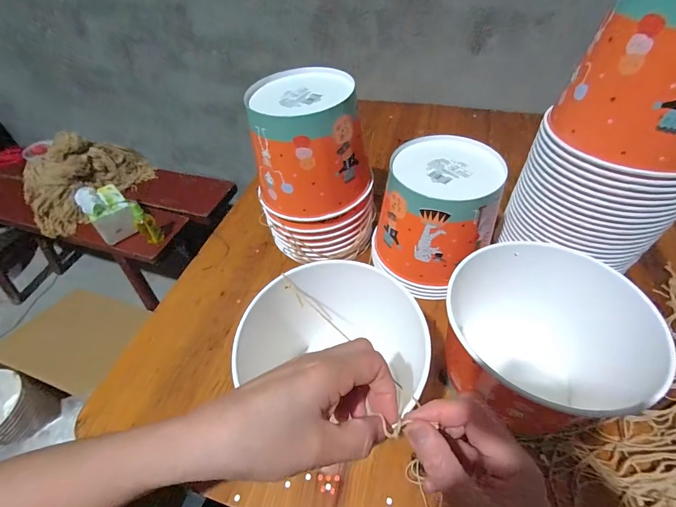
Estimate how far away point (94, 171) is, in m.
0.868
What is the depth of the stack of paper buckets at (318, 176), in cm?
45.3
